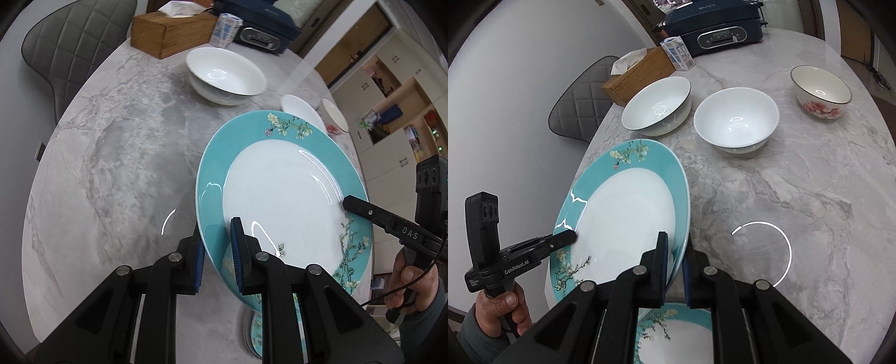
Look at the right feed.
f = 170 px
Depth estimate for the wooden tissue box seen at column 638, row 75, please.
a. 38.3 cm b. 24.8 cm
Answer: a
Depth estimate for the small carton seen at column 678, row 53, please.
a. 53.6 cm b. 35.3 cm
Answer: b
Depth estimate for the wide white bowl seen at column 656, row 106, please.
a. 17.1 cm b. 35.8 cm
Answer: b
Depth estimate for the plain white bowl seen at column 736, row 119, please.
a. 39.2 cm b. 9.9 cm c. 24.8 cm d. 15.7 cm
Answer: c
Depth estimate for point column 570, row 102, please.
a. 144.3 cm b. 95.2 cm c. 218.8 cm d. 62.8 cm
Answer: d
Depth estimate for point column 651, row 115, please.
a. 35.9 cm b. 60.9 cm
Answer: a
